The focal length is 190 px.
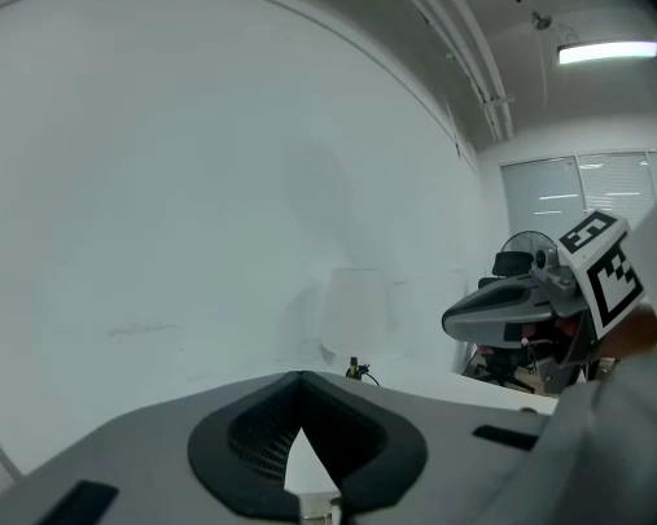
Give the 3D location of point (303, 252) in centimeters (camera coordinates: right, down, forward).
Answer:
(-5.8, -2.5, 45.8)

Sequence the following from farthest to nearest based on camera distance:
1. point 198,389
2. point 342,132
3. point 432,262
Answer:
point 432,262
point 342,132
point 198,389

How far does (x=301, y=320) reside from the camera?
1.470ft

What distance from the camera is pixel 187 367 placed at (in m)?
0.277

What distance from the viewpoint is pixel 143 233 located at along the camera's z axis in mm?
245

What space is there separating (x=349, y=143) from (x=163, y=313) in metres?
0.663

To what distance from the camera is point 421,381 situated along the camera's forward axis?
571 mm

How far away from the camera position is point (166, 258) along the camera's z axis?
10.65 inches

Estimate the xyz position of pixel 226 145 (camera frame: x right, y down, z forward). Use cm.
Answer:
(-20.3, -24.7, 34.1)

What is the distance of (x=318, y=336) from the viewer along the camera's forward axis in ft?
1.569

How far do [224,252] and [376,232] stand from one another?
47.1cm

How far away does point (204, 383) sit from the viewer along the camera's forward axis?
0.293m

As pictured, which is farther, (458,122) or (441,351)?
(458,122)

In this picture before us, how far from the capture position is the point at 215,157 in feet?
1.076

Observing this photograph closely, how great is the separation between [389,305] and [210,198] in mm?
635

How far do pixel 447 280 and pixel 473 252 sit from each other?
83.1 centimetres

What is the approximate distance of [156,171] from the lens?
256mm

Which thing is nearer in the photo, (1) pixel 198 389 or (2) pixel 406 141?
(1) pixel 198 389

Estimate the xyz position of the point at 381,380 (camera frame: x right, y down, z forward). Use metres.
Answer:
(0.192, 0.399, 0.600)

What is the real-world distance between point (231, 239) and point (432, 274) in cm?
92.7

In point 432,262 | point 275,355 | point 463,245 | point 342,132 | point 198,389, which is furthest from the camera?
point 463,245

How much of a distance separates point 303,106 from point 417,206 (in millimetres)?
625

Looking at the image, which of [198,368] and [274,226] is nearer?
[198,368]
